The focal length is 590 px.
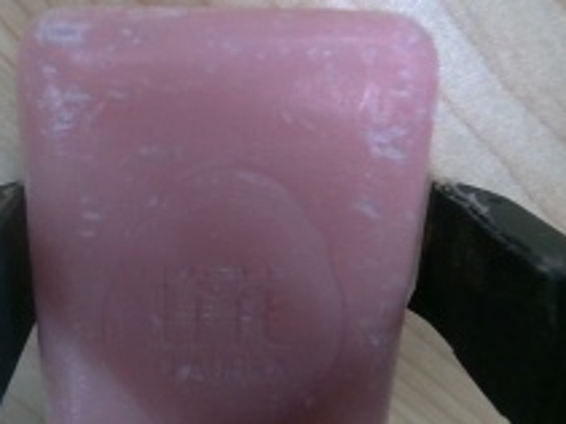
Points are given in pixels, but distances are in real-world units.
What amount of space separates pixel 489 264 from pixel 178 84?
45 millimetres

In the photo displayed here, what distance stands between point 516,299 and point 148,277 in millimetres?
43

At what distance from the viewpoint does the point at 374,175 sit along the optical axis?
0.06 metres

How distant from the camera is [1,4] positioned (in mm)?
82

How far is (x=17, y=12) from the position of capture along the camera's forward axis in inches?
3.25

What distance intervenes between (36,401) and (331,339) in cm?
6.6

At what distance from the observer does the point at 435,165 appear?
10.4cm

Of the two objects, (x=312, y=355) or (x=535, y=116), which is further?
(x=535, y=116)

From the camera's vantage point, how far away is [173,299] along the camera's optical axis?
6.5cm

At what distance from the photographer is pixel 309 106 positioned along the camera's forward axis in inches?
2.36

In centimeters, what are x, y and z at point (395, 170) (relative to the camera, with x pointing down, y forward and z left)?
(-0.4, 6.4, -1.2)

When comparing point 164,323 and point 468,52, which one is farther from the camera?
point 468,52

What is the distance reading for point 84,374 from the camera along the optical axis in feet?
0.22

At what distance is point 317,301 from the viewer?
2.67 inches

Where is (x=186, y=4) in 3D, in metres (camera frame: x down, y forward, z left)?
(-0.031, 0.085, 0.014)

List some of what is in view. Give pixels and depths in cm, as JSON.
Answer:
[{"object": "pink soap bar", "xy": [229, 256], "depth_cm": 6.4}]
